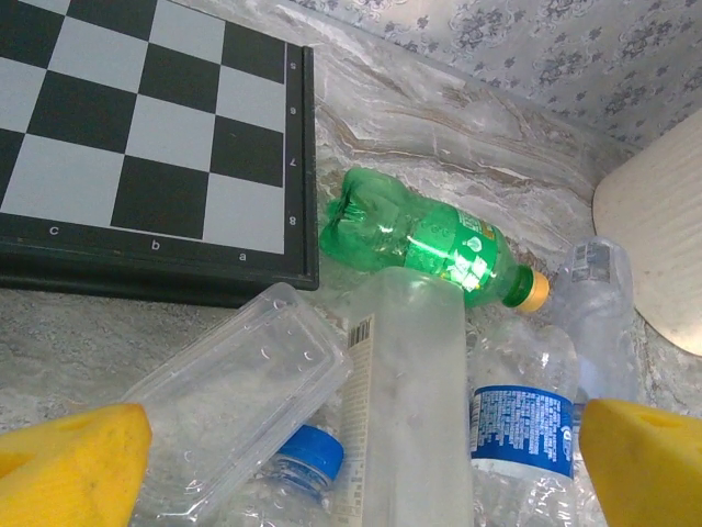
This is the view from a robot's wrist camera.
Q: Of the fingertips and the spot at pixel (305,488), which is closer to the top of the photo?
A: The fingertips are closer to the top edge than the spot at pixel (305,488).
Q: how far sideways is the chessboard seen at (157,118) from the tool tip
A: 10.7cm left.
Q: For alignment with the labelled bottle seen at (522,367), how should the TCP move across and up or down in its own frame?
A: It's 9.4cm right and 8.9cm down in the gripper's frame.
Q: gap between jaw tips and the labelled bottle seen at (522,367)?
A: roughly 18.4cm
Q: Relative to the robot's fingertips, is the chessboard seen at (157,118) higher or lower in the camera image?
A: In the camera image, the chessboard seen at (157,118) appears higher than the robot's fingertips.
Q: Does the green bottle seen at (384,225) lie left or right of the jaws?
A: The green bottle seen at (384,225)? right.
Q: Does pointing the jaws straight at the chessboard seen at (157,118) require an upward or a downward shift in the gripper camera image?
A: Up in the wrist-cam view.
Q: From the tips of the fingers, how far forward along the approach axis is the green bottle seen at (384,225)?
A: About 16.4cm along the axis.
